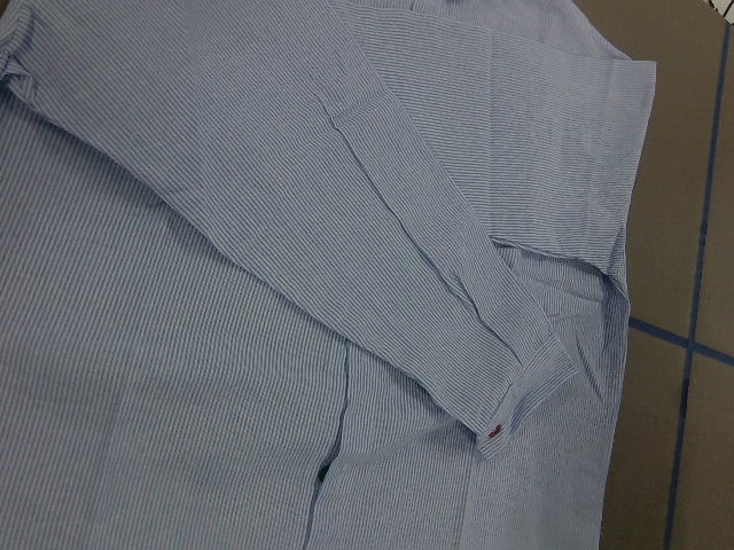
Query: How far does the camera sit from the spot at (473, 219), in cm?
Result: Around 43.1 centimeters
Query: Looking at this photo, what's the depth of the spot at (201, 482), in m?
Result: Around 0.323 meters
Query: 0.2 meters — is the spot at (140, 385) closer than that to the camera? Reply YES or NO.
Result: NO
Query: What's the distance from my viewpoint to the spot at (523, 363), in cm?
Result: Around 43.2 centimeters
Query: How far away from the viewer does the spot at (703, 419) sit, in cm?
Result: Around 56.2 centimeters
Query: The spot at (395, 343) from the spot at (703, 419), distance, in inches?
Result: Around 15.4 inches
